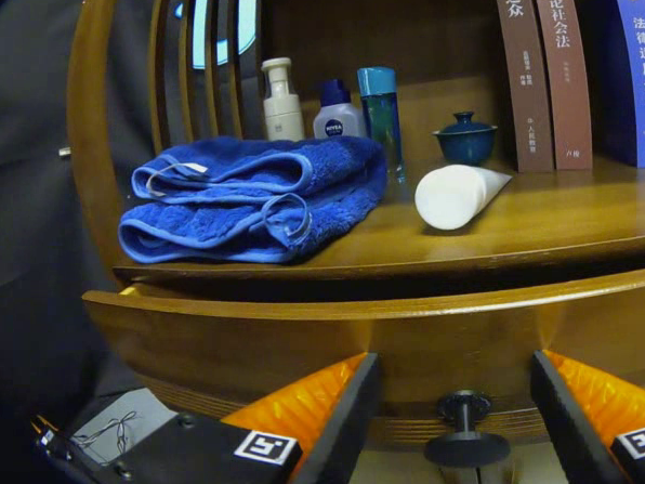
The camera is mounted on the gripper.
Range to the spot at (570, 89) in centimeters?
23.4 cm or so.
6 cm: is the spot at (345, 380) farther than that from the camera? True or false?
True
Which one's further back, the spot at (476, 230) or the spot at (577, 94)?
The spot at (577, 94) is further.
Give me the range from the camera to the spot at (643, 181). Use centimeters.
The depth is 18.6 cm.
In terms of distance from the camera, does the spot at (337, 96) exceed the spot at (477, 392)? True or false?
True
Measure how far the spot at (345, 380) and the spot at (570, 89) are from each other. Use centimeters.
That's roughly 32.3 cm.
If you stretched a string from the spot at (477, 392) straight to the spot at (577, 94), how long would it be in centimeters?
Roughly 30.1 cm.
